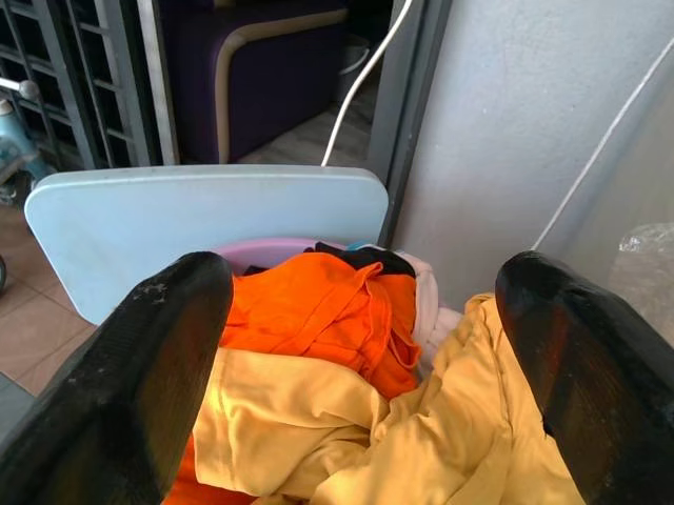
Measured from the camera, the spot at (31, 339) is 985 mm away.
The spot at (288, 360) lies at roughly 275 mm from the camera.
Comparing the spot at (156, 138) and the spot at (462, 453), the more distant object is the spot at (156, 138).
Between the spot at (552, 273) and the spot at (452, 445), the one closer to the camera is the spot at (552, 273).
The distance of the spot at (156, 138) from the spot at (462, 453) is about 1315 mm.
